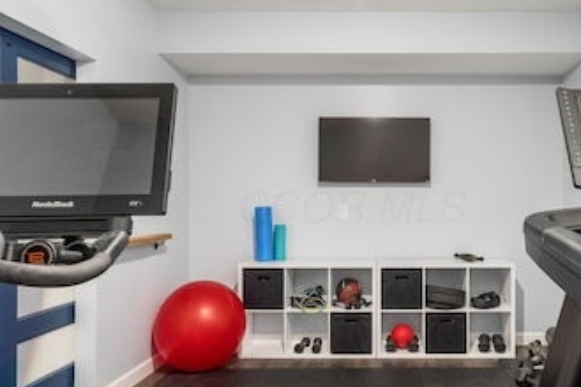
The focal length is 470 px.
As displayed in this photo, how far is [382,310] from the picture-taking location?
11.4ft

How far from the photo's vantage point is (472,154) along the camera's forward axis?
3.80 m

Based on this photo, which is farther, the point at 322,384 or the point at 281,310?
the point at 281,310

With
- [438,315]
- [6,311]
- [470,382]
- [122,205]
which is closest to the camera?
[122,205]

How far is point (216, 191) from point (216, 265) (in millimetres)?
629

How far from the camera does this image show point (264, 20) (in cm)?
351

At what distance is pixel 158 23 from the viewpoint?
3615 millimetres

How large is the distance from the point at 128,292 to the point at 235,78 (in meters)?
1.97

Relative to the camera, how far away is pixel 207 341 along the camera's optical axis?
3212mm

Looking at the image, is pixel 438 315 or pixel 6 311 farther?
pixel 438 315

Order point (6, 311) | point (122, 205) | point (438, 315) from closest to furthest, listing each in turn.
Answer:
point (122, 205)
point (6, 311)
point (438, 315)

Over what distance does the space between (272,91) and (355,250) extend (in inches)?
60.2

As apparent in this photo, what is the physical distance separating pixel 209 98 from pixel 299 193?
111 cm

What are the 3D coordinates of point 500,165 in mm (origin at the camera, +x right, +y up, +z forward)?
(1791, 237, 3760)

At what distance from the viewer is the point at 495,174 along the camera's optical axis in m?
3.76

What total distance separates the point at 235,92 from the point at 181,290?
172cm

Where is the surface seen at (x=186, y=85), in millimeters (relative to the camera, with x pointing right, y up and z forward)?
(-839, 899, 4121)

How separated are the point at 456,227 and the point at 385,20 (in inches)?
68.7

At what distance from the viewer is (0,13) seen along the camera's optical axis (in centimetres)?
222

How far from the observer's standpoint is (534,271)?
3.65m

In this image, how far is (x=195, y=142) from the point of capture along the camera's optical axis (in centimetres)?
414

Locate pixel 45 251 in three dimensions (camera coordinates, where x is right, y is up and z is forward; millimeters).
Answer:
(-495, -123, 1043)
